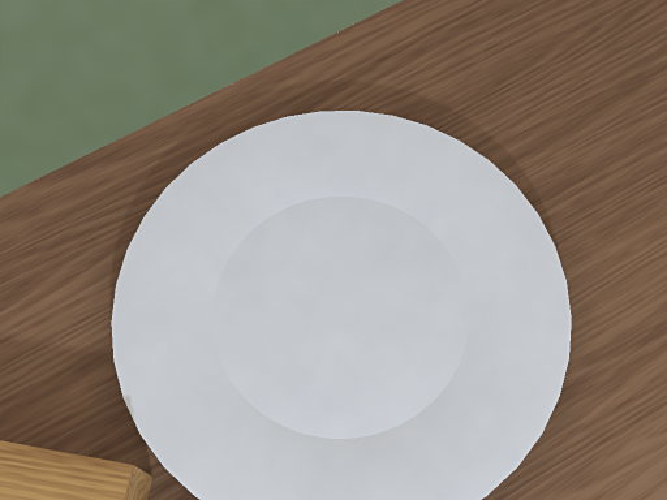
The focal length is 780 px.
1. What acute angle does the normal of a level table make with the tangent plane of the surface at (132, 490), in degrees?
1
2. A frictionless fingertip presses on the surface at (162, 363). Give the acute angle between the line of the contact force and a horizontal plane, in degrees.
79
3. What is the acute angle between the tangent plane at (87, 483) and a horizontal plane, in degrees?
0
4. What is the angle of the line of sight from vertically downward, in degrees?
24
